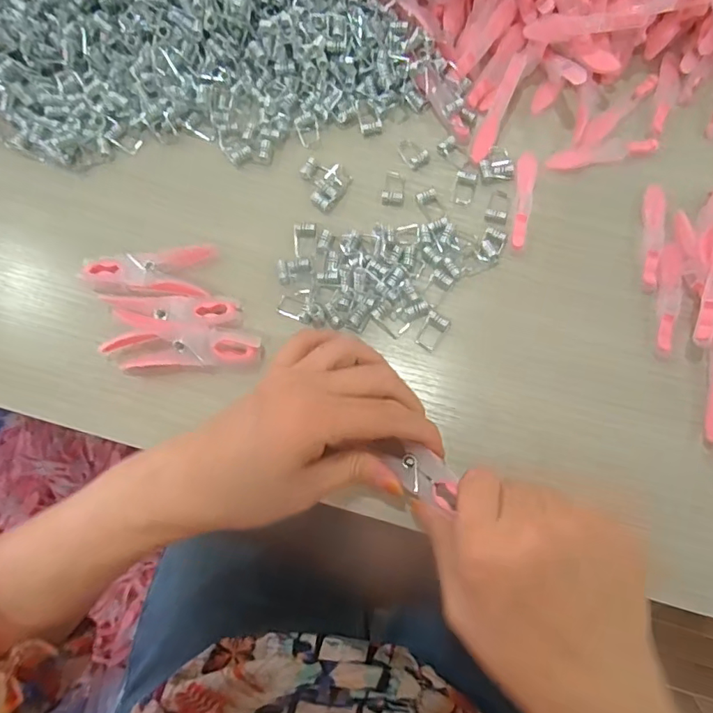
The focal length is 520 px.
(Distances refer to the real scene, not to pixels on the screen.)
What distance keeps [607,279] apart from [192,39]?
0.32 m

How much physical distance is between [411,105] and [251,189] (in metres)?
0.13

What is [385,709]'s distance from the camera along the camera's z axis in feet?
0.98

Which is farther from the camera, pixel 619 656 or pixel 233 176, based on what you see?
pixel 233 176

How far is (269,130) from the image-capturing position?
36.7cm

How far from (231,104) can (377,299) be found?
178 mm

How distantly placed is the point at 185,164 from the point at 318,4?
0.467 ft

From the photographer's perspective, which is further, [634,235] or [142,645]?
[142,645]

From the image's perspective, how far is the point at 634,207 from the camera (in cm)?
32.6

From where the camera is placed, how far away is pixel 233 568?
1.491 ft

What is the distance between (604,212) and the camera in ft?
1.08

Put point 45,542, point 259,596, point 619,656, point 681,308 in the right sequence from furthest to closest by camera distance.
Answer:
point 259,596
point 681,308
point 45,542
point 619,656

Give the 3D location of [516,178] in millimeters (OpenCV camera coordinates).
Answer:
(109, -119, 340)

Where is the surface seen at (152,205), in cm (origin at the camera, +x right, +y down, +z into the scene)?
(-13.4, -10.2, 37.4)

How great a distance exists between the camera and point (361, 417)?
255 mm

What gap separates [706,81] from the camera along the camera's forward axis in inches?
13.85

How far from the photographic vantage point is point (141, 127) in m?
0.38

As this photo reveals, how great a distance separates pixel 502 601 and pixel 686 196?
28.7cm

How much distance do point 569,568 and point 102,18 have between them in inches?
17.61

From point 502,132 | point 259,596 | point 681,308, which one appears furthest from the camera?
point 259,596

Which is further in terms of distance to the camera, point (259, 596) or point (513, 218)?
point (259, 596)

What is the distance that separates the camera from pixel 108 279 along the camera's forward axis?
0.34 metres

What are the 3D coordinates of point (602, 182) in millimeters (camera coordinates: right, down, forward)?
(168, -118, 335)
